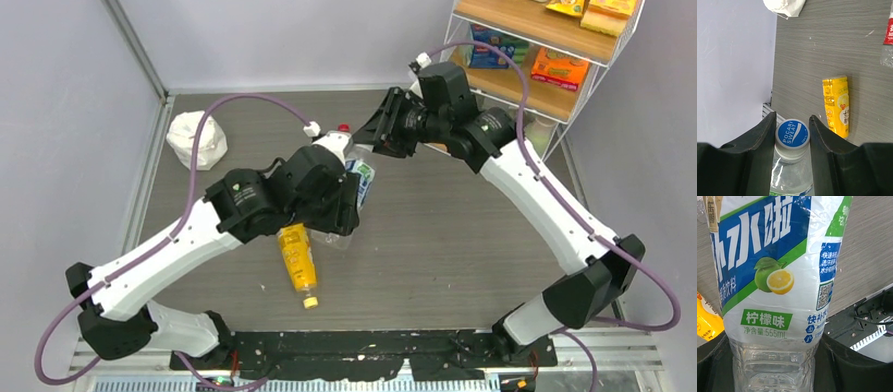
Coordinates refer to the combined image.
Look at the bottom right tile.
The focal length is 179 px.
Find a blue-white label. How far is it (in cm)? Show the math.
Location: (769, 287)
Endpoints: (715, 272), (836, 272)
Apparent span = 836 - 715 = 121 px
True span ≈ 5.3 cm
Distance = focal length × true span / apparent span = 179 × 5.3 / 121 = 7.8 cm
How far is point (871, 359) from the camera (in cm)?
7.8
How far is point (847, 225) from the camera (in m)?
0.430
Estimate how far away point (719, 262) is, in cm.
7.5
